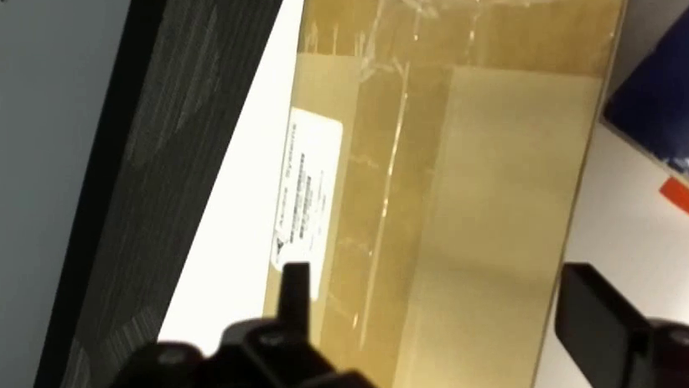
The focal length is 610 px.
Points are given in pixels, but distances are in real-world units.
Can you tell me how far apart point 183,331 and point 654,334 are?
12.81 inches

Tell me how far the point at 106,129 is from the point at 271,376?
1572mm

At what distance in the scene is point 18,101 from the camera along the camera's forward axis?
1334 millimetres

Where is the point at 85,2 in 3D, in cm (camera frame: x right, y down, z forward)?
(-56.8, -41.9, 134.7)

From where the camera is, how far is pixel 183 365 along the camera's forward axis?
0.355 feet

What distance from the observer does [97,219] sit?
5.428 feet

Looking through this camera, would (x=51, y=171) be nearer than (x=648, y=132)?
No

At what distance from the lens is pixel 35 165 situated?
1.44 m

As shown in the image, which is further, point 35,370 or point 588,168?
point 35,370

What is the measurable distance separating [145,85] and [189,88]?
0.17 metres

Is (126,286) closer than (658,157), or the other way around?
(658,157)

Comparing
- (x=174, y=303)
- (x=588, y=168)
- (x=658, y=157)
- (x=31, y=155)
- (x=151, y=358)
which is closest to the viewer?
(x=151, y=358)

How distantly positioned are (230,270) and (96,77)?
1254mm

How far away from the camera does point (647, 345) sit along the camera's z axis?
0.12 m

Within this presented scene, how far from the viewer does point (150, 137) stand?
1.53 meters

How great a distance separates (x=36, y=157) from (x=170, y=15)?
18.20 inches

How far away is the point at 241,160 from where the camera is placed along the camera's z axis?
1.177 feet

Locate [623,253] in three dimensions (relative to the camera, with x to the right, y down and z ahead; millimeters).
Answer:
(101, 22, 228)

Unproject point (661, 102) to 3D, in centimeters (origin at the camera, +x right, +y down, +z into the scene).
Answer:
(9.9, -2.8, 19.9)

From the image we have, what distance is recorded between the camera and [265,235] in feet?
1.14

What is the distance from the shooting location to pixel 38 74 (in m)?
1.34

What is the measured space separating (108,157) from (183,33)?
40.0 cm

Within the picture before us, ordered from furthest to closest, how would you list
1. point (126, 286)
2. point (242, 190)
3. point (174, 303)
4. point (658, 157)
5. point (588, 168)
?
point (126, 286) > point (174, 303) > point (242, 190) > point (588, 168) > point (658, 157)
